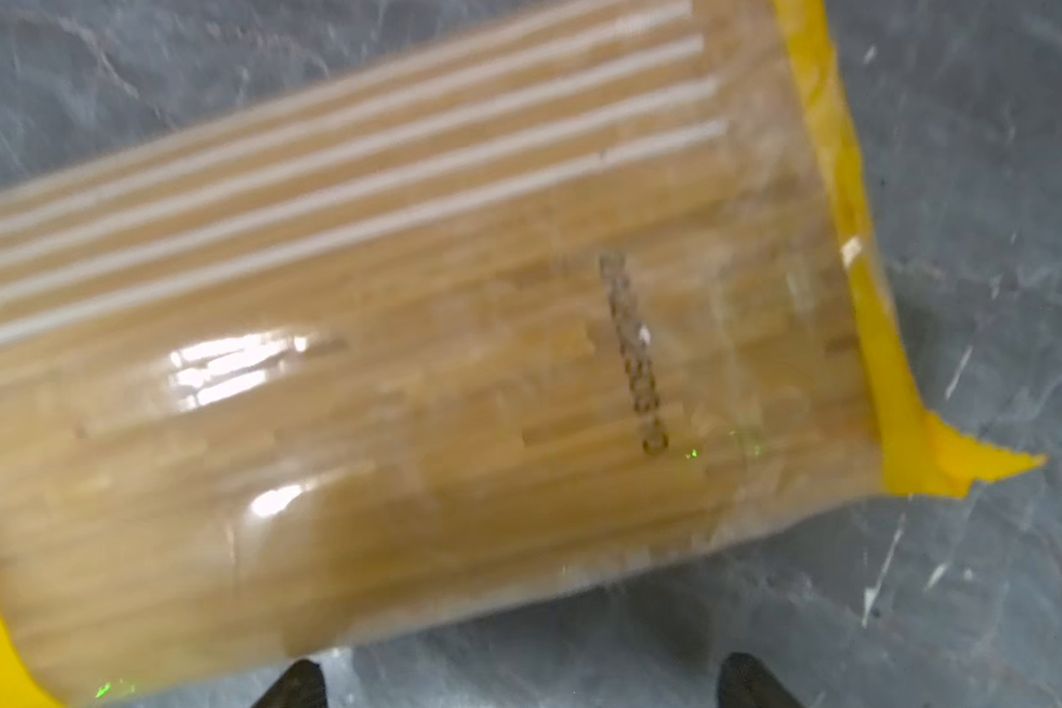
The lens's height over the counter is 10.3 cm.
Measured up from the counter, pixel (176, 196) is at 2.3 cm.
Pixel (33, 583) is 2.6 cm above the counter.
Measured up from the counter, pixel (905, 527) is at 0.0 cm.
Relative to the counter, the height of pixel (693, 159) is 2.4 cm.
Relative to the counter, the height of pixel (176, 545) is 2.5 cm.
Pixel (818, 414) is 2.5 cm above the counter.
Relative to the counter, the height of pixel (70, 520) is 2.6 cm.
